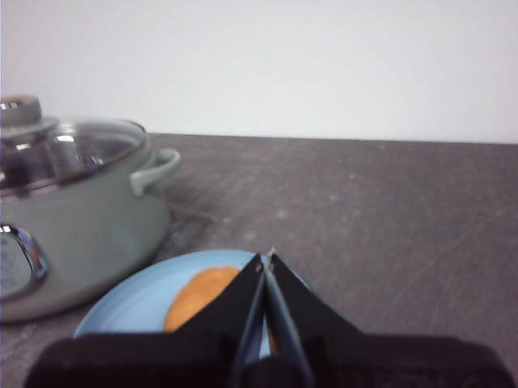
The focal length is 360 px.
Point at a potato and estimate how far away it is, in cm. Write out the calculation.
Pixel: (203, 293)
Endpoints: (165, 320), (230, 266)
Size in pixels = sqrt((230 - 165)^2 + (320 - 266)^2) = 85 px
Physical size ≈ 7.0 cm
Distance = focal length * physical size / size in pixels = 360 * 7.0 / 85 = 29.6 cm
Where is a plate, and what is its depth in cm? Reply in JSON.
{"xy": [138, 303], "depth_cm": 34.8}
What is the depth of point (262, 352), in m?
0.29
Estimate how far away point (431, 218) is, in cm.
46.7
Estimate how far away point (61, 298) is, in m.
0.33
